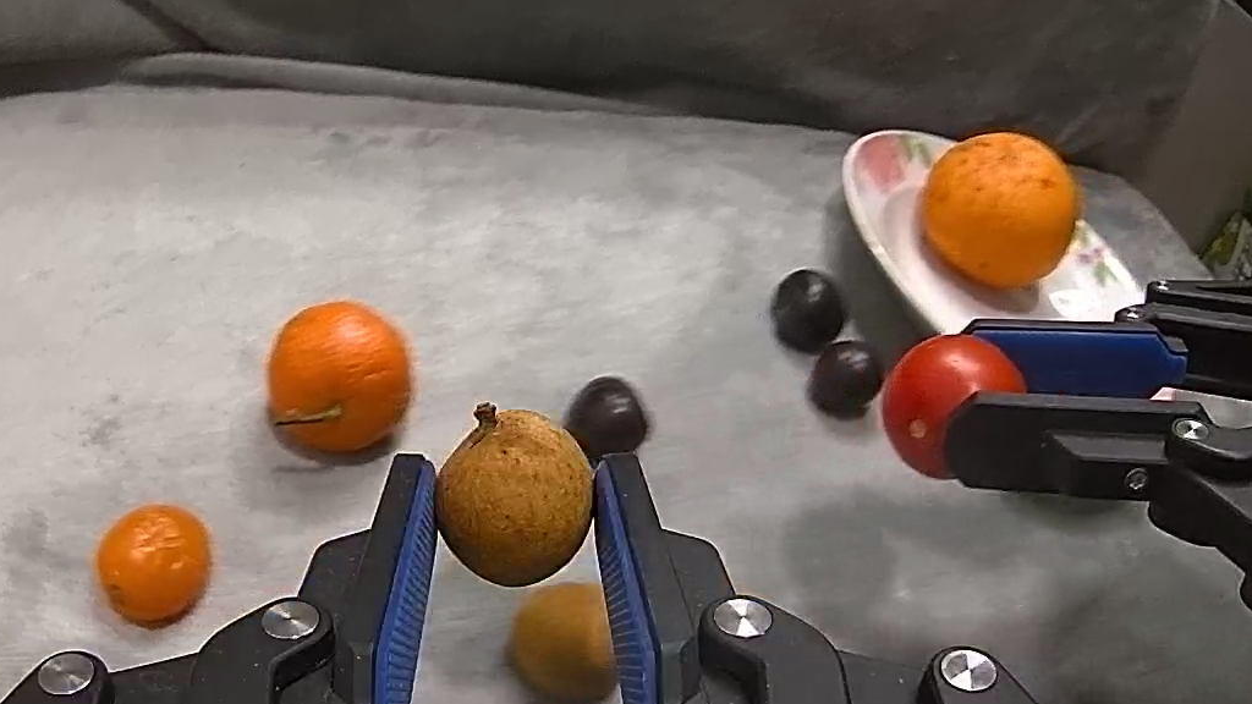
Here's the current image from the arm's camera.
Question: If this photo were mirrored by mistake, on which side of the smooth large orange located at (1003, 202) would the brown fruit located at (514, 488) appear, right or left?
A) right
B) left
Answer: A

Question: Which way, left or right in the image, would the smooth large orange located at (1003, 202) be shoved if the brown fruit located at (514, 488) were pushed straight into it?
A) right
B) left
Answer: A

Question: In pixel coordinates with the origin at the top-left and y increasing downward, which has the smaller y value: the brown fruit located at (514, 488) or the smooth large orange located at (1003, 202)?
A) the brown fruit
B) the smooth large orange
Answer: B

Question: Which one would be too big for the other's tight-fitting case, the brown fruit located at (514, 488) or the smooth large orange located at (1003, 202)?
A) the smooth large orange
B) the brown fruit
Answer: A

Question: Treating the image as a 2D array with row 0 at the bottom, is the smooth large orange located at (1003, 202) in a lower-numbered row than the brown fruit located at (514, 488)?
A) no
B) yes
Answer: A

